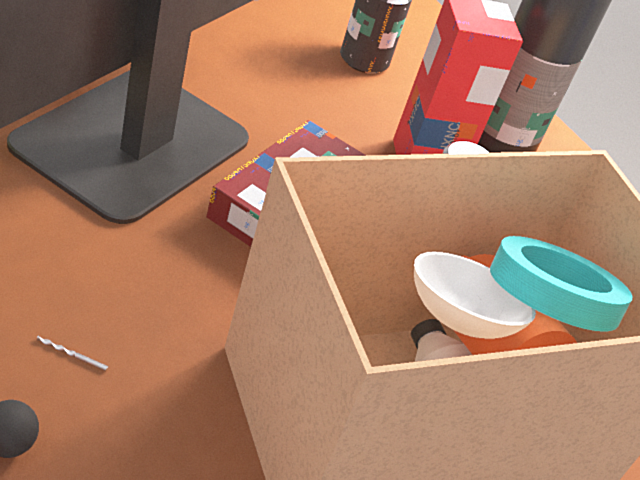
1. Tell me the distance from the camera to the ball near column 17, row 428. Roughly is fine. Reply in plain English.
Somewhere near 702 mm.
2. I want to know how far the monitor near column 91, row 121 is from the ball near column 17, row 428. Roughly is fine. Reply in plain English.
~411 mm
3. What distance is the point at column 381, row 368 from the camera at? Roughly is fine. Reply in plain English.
It's about 584 mm away.
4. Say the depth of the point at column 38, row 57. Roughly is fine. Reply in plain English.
I'd say 805 mm.
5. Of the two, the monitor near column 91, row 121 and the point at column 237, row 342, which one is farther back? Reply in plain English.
Looks like the monitor near column 91, row 121.
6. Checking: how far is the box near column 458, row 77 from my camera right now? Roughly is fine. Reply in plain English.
Depth: 999 mm.
